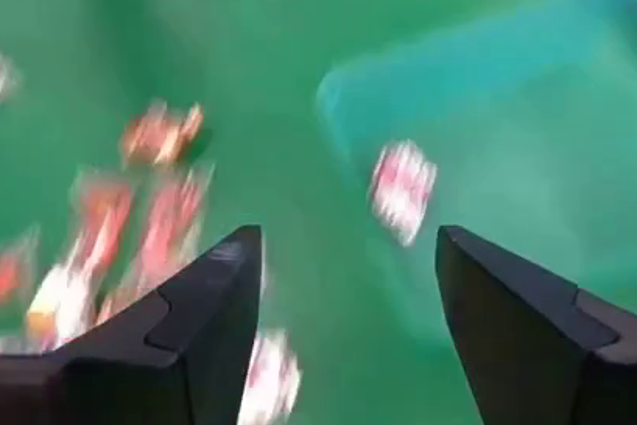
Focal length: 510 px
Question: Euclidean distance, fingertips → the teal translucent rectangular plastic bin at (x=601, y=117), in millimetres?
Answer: 226 millimetres.

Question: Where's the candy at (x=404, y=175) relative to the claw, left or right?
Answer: Right.

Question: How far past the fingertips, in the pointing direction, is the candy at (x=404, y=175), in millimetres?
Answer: 155 millimetres.

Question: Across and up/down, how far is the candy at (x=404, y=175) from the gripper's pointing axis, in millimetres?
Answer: Right 36 millimetres, down 42 millimetres.

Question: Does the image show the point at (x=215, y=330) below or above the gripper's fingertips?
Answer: Below.

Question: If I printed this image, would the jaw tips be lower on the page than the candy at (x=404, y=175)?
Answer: Yes.

